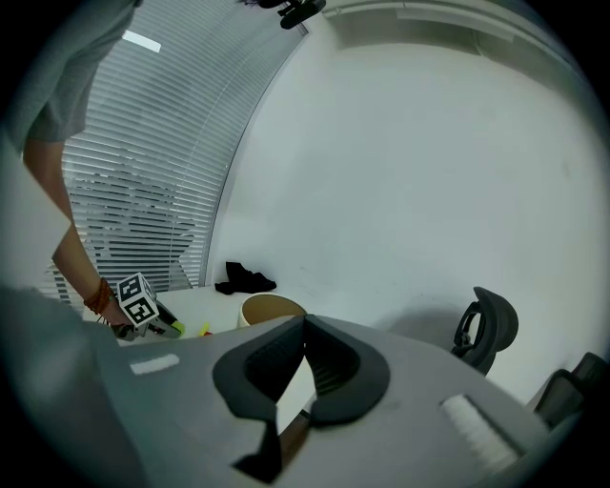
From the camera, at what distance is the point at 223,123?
1.401 ft

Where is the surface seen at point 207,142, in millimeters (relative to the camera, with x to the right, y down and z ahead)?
(-376, -383, 418)

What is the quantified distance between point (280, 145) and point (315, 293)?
761 millimetres

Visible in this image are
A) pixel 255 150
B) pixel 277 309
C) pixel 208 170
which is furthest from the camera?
pixel 255 150

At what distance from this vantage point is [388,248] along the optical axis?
49.0 centimetres

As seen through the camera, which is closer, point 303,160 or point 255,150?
point 255,150

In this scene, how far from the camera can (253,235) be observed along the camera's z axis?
0.719 metres

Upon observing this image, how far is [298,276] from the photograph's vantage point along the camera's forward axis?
2.217 feet

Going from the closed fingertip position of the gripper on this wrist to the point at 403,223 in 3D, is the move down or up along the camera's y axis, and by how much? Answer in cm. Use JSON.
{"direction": "up", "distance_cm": 12.4}

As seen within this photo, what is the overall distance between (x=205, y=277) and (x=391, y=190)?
0.874 metres

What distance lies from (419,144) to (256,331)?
2.488ft

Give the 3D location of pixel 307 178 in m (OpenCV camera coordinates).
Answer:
(0.008, -0.319, 0.680)

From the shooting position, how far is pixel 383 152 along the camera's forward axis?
502mm

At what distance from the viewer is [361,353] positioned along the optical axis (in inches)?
2.13

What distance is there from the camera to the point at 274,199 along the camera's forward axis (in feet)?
2.526

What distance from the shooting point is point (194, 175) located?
43.4 centimetres

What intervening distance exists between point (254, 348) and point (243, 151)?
0.693 metres

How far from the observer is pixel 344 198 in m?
0.582

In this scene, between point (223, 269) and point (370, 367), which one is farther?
point (223, 269)

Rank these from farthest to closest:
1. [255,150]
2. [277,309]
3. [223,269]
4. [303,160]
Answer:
[303,160]
[223,269]
[255,150]
[277,309]

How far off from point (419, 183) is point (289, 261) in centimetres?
66.1

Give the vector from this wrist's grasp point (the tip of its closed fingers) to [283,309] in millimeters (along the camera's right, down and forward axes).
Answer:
(-60, 148, 302)

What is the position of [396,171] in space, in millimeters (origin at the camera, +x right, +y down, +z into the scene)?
(360, -283, 477)

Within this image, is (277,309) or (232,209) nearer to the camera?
(277,309)

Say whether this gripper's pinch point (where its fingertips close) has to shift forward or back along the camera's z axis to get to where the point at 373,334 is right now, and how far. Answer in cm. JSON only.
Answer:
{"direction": "back", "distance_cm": 3.6}

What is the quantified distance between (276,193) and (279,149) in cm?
24.1

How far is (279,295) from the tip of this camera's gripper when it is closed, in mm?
324
